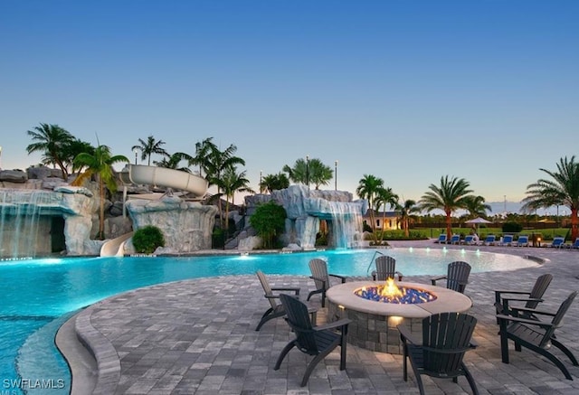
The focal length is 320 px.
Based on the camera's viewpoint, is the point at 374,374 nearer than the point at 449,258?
Yes

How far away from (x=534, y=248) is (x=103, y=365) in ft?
90.0

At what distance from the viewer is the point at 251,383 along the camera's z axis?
3.56 meters

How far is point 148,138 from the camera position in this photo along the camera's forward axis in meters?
38.2

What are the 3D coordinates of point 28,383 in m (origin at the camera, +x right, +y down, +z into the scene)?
(-3.32, 2.37, 4.07)

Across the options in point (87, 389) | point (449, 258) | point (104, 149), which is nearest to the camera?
point (87, 389)

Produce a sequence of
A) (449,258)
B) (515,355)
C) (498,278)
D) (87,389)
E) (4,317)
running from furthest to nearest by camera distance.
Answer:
(449,258) > (498,278) > (4,317) > (515,355) > (87,389)

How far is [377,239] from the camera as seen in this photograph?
111ft

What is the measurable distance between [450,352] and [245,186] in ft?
97.8

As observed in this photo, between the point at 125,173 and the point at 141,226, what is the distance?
771 cm

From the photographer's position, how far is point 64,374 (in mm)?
4305

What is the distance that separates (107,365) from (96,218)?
2392 centimetres

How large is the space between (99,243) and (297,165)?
28735mm

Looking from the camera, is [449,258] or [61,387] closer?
[61,387]

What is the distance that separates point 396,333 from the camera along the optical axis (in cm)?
445

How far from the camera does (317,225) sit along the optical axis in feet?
85.7

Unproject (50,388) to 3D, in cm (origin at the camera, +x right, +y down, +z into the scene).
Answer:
(-292, 233, 391)

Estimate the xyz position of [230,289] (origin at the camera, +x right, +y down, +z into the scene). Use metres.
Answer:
(-1.66, 2.58, 8.96)

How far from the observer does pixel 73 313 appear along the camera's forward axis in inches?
294

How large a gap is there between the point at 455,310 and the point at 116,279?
12.7 metres

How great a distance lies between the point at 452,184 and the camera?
1209 inches

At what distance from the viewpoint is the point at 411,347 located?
360 centimetres
